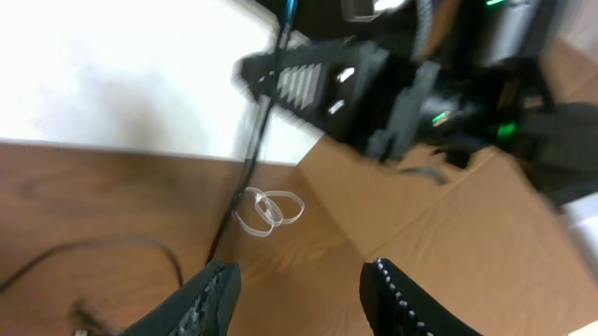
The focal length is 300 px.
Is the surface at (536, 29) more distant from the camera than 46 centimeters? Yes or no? No
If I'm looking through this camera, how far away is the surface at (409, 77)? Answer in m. It's about 0.174 meters away.
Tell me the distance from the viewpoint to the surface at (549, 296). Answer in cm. 70.9 centimeters.
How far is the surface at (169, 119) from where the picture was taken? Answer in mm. 636 millimeters from the camera.
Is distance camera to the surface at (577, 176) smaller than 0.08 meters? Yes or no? No
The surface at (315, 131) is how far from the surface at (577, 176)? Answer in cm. Approximately 17.4 centimeters.
